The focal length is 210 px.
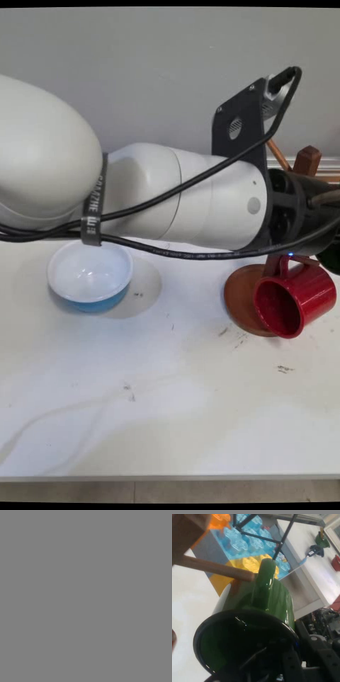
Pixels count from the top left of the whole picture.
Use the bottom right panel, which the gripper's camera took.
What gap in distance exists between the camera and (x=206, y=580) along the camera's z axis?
549 mm

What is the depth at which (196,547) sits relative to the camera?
106.6 cm

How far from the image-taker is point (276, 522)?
4.853 ft

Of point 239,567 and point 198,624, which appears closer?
point 198,624

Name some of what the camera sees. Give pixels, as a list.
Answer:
- green mug (249, 633)

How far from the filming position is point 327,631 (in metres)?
2.381

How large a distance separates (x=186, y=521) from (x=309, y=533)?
2036mm

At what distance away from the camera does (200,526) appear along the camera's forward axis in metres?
0.145

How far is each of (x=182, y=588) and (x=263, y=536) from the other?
36.87 inches

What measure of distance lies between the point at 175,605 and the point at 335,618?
2.446 m

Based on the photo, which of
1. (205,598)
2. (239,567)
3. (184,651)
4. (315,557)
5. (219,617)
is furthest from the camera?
(315,557)

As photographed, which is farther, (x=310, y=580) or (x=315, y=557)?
(x=315, y=557)

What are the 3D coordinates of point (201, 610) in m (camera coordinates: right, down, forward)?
(-0.127, 0.028, 0.492)

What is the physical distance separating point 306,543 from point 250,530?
2.330 ft

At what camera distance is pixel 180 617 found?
44.5 cm

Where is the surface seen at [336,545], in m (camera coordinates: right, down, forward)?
(1.022, -0.666, 2.690)

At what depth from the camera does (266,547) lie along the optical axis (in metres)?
1.274

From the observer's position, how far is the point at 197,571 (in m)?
0.540
